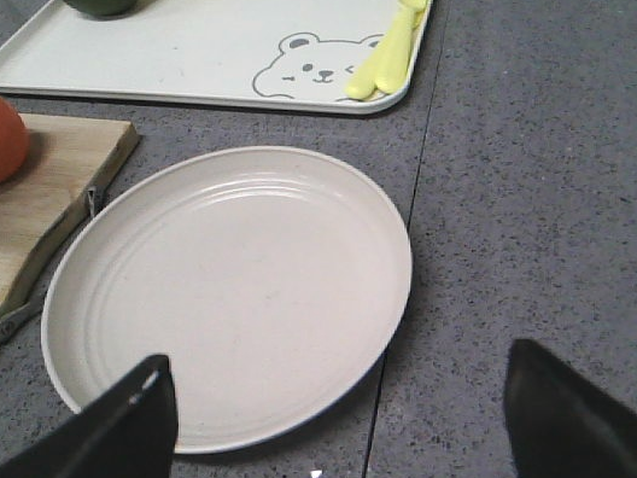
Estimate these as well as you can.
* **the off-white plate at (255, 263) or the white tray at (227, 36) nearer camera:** the off-white plate
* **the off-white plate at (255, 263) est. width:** 19 cm
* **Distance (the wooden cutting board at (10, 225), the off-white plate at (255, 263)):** 16 cm
